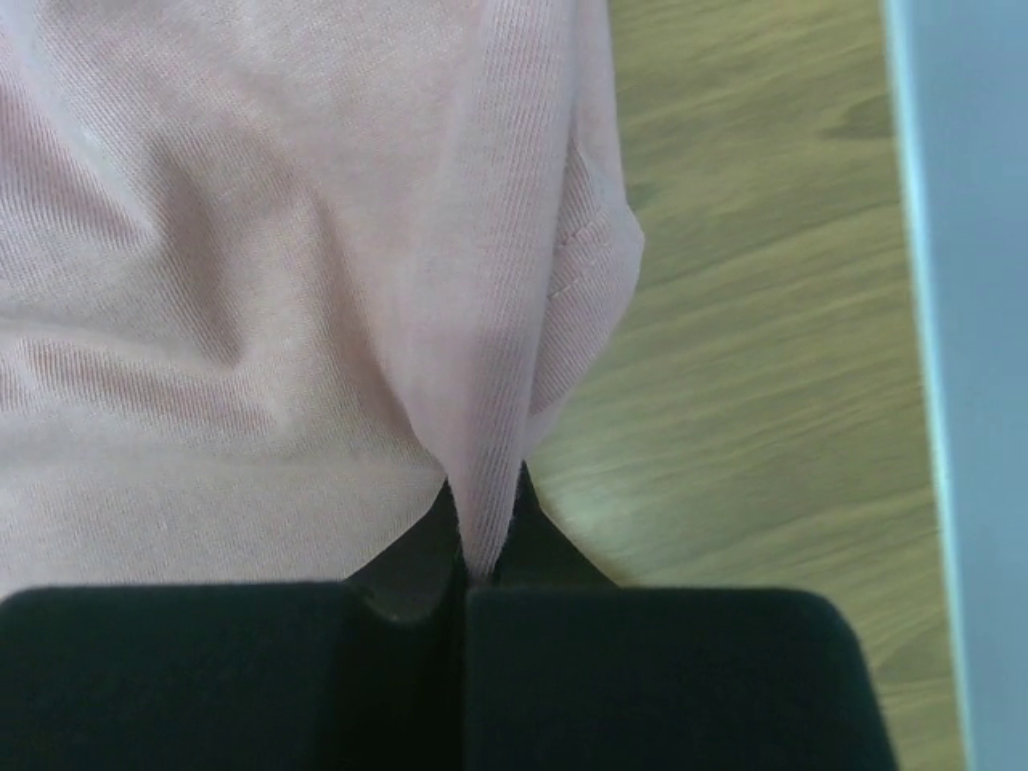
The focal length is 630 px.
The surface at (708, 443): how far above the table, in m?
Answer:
0.000 metres.
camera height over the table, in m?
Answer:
0.165 metres.
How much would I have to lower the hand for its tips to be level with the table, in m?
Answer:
0.022 metres.
